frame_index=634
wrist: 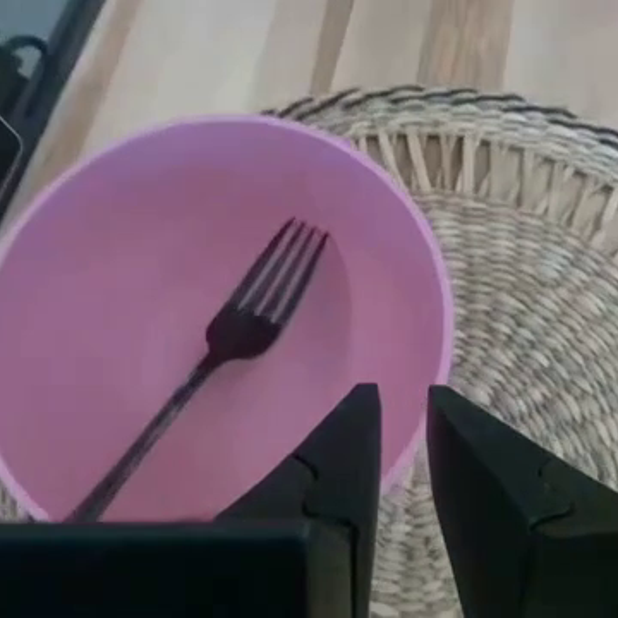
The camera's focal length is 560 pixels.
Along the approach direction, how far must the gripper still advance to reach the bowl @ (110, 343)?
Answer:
Around 10 centimetres to go.
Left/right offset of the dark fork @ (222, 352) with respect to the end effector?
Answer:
My estimate is 6 centimetres to the left.
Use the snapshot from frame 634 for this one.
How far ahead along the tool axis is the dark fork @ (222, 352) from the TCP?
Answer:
11 centimetres in the pointing direction.
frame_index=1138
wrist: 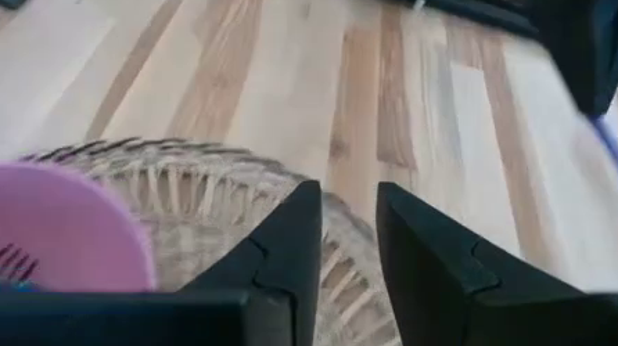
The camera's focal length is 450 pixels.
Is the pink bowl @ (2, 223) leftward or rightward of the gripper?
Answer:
Left for the pink bowl @ (2, 223).
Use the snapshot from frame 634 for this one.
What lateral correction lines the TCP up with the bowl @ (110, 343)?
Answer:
Something like 10 centimetres to the left.
